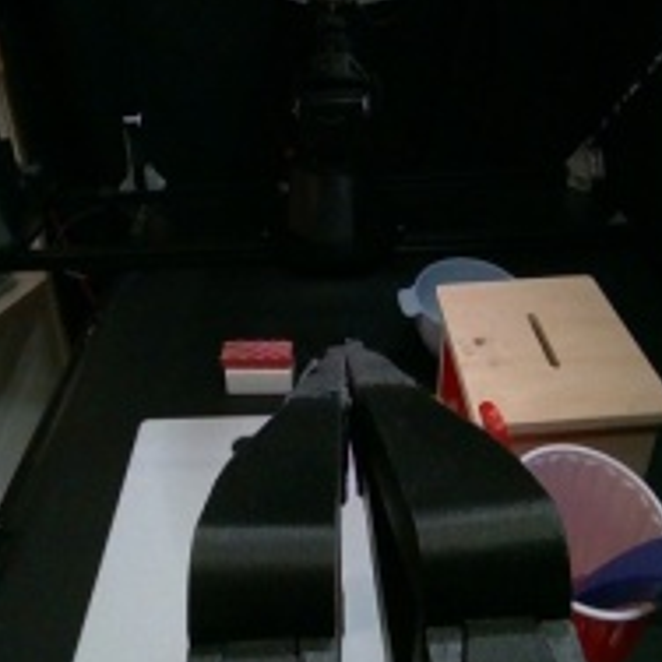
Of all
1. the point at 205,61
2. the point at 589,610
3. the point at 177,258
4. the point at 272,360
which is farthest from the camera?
the point at 205,61

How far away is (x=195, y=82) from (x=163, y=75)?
0.166ft

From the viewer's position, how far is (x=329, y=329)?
0.652 metres

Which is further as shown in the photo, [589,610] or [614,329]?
[614,329]

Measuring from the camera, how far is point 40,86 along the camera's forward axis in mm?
874

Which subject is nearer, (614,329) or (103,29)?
(614,329)

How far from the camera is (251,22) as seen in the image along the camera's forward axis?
83.3cm

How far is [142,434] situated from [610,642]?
0.410 meters

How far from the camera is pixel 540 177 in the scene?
94.6 centimetres

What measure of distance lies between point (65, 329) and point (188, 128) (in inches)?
23.98

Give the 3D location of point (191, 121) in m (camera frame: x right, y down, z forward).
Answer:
(-0.229, -0.258, 0.894)

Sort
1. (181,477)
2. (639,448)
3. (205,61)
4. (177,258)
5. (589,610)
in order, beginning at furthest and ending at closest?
(205,61) → (177,258) → (181,477) → (639,448) → (589,610)

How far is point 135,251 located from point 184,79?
0.842 feet

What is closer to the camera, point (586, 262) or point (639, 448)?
point (639, 448)

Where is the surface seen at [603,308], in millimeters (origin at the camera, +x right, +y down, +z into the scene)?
(237, -15, 480)

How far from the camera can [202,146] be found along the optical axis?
912mm

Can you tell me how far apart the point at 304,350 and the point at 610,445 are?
0.324m

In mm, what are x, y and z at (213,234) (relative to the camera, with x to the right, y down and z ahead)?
(-174, -107, 807)

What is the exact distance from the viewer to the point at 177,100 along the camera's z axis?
88.0 centimetres

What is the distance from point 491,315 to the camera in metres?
0.479

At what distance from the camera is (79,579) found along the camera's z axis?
16.92 inches

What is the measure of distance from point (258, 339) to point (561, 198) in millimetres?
549

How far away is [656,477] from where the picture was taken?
50.8 centimetres
